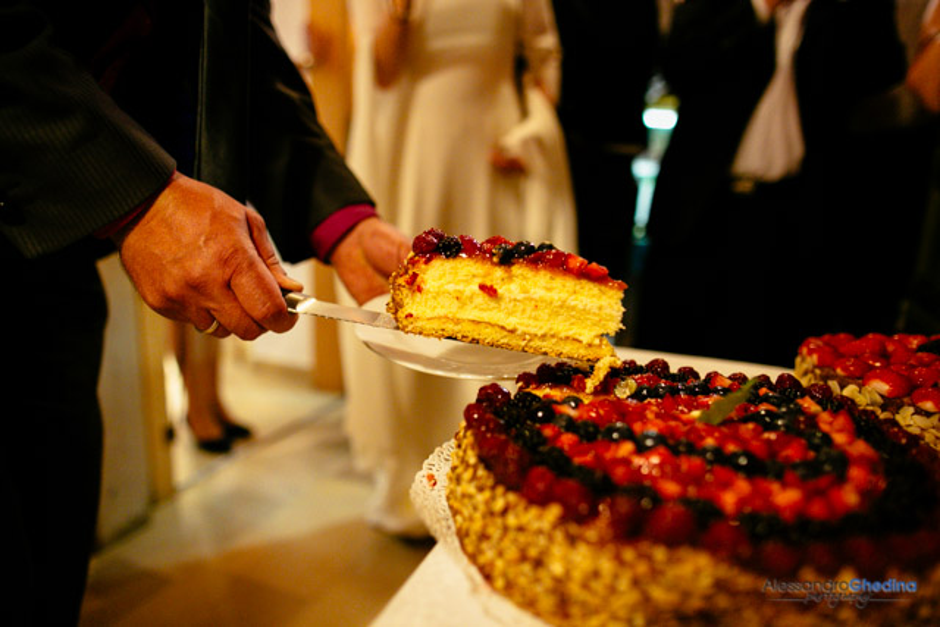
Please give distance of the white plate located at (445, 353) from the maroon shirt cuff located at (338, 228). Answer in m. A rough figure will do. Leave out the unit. 0.13
